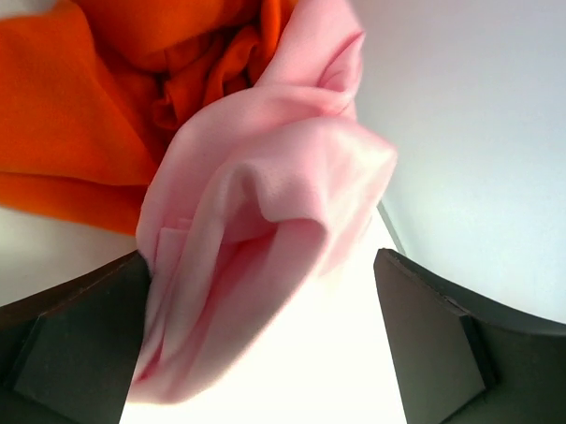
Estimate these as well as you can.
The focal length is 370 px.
| the point at <446, 293> vs the point at <227, 297> nearer | the point at <446, 293> |
| line length the point at <467, 39> to the point at <111, 415> | 0.304 m |
| the point at <355, 343> distance from viewpoint | 0.454 m |
